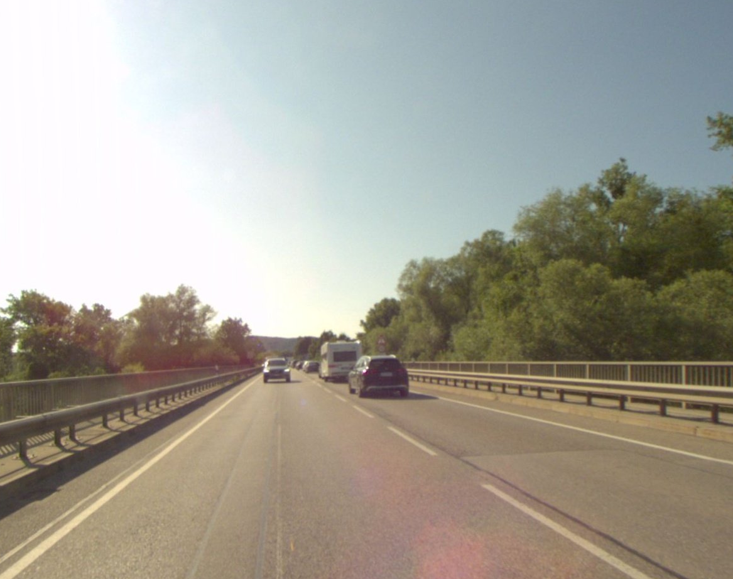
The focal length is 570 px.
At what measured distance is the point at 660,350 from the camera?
2325 centimetres

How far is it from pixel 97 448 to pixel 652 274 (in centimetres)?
3704

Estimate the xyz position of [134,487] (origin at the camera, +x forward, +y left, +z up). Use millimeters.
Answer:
(7007, 3093, -2639)

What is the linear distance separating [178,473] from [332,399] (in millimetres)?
16163

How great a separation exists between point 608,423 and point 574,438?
1.58 meters

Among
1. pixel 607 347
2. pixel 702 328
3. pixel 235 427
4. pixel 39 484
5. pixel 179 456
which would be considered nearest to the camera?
pixel 39 484

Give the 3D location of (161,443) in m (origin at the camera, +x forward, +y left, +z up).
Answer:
(11.15, 4.30, -3.20)

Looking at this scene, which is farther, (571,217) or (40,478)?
(571,217)

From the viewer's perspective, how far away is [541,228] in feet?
137

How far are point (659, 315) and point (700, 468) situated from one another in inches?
640

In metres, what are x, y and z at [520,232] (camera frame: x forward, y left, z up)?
(41.84, -10.06, 3.59)

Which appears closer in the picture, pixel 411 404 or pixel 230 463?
pixel 230 463

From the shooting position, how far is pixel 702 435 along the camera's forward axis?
1075cm

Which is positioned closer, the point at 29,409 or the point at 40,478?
the point at 40,478

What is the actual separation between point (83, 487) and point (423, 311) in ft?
210

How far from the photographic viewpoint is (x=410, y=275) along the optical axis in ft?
229

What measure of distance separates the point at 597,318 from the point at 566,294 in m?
1.61

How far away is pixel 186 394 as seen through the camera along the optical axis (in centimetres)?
2185

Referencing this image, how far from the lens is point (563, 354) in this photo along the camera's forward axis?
81.3 ft

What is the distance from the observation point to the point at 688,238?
39.6 metres

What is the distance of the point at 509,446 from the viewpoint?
10738mm

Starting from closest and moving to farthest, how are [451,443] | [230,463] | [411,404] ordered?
[230,463], [451,443], [411,404]

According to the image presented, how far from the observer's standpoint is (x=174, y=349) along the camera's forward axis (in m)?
74.6
